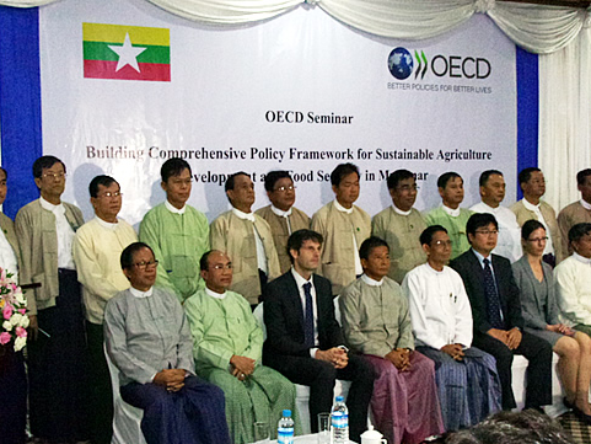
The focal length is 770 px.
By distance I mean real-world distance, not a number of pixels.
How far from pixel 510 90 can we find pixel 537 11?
779 mm

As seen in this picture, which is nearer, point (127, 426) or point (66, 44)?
point (127, 426)

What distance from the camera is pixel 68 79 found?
532cm

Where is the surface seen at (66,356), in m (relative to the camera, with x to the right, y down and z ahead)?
(-1.48, 0.87, 4.93)

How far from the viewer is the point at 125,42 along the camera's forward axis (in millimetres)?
5503

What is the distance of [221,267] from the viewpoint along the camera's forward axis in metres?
4.69

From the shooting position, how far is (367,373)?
4787 millimetres

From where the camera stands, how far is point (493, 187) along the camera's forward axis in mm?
6511

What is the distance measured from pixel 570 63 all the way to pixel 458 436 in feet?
21.1

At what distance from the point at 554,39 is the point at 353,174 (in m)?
2.75

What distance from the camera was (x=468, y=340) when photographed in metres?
5.38

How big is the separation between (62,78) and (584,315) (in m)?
4.25

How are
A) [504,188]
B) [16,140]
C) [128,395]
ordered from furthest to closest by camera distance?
[504,188] > [16,140] > [128,395]

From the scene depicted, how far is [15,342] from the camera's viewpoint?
3.87 meters

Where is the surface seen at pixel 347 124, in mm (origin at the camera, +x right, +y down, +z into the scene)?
(425, -802, 6390)

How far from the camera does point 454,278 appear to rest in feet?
18.1

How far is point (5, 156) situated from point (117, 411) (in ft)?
6.38

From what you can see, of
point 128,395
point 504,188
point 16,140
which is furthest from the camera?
point 504,188

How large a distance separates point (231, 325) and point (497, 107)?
3.66 metres

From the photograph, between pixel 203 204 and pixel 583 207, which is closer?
pixel 203 204

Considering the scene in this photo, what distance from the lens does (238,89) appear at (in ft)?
19.5

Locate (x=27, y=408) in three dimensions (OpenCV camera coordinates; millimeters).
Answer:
(-1768, 1234, 4998)

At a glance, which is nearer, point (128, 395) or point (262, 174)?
point (128, 395)
